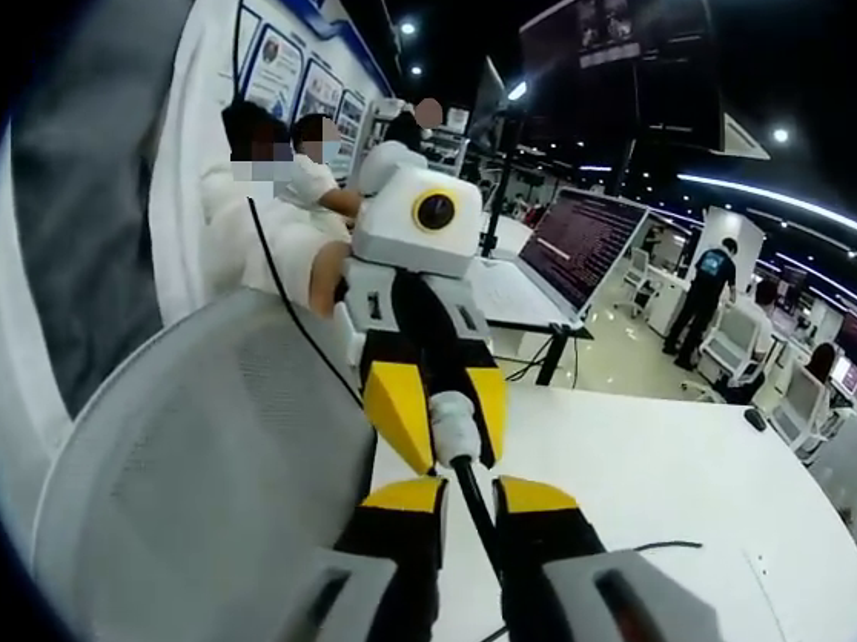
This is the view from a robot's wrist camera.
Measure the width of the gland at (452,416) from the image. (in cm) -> 1.8 centimeters
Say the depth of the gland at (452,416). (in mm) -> 131 millimeters
